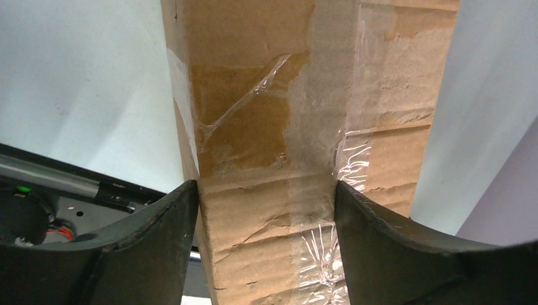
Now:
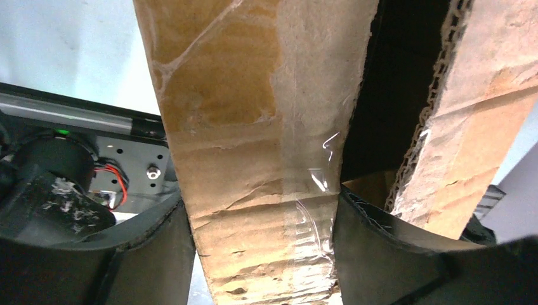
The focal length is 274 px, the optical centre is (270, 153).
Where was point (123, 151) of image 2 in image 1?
[83, 214]
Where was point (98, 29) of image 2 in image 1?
[92, 101]
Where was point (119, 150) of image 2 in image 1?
[79, 213]
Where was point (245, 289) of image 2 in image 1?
out of view
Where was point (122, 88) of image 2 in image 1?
[99, 153]
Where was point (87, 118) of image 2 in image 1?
[54, 178]
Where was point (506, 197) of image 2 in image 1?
hidden
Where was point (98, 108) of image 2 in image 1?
[68, 169]
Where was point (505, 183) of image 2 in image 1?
hidden
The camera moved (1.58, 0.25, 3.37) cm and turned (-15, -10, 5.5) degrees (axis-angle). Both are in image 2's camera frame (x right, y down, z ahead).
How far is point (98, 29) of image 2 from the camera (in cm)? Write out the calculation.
In image 1: (92, 101)
Lens distortion: small
Corrected for the turn = (92, 101) rotated by (15, 10, -5.5) degrees = (136, 46)
Disparity in x = 136 − 98 = 38 px
Pixels from centre = 136 − 270 = -134 px
Depth = (focal length × move right − pixels from centre × move ahead) ÷ disparity = (274 × 1.58 − (-134) × 3.37) ÷ 38 = (432.92 − (-451.58)) ÷ 38 = 884.5 ÷ 38 = 23.3 cm
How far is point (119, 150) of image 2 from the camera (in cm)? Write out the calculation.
In image 1: (79, 213)
Lens distortion: small
Corrected for the turn = (79, 213) rotated by (15, 10, -5.5) degrees = (149, 152)
Disparity in x = 149 − 119 = 30 px
Pixels from centre = 149 − 270 = -121 px
Depth = (focal length × move right − pixels from centre × move ahead) ÷ disparity = (274 × 1.58 − (-121) × 3.37) ÷ 30 = (432.92 − (-407.77)) ÷ 30 = 840.69 ÷ 30 = 28.0 cm
